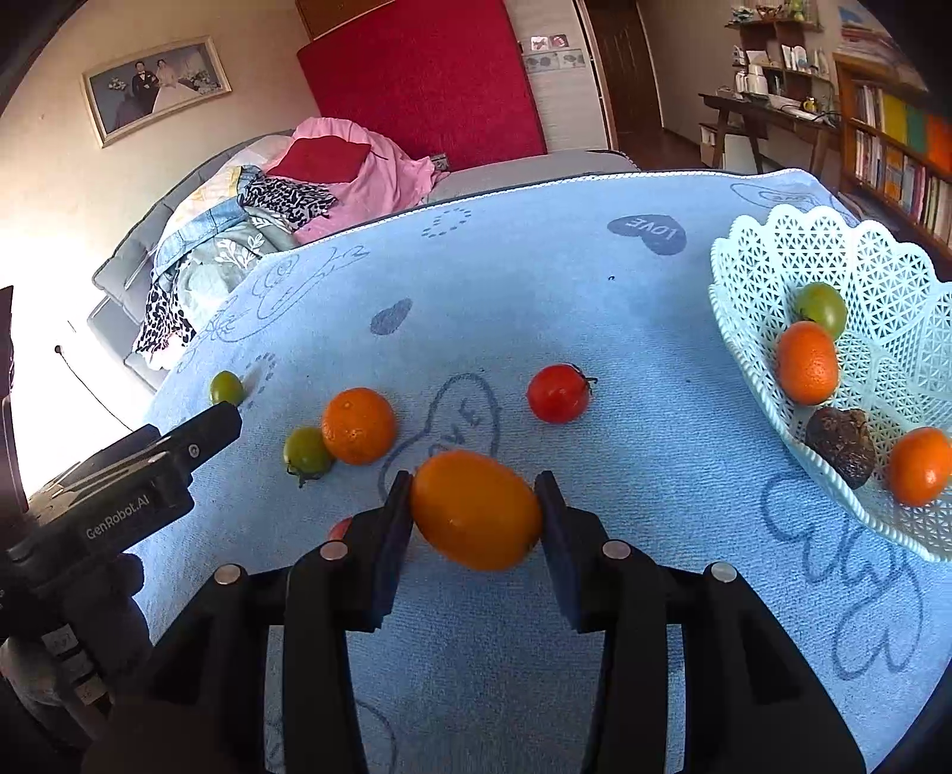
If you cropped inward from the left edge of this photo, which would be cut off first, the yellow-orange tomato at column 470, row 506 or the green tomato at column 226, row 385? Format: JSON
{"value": "the green tomato"}

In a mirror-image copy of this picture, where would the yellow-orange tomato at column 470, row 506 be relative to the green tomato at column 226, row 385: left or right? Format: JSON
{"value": "left"}

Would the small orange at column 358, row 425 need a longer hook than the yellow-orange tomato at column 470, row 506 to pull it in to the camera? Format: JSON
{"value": "yes"}

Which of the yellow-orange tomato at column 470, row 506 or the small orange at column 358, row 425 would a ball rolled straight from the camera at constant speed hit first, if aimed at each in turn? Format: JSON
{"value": "the yellow-orange tomato"}

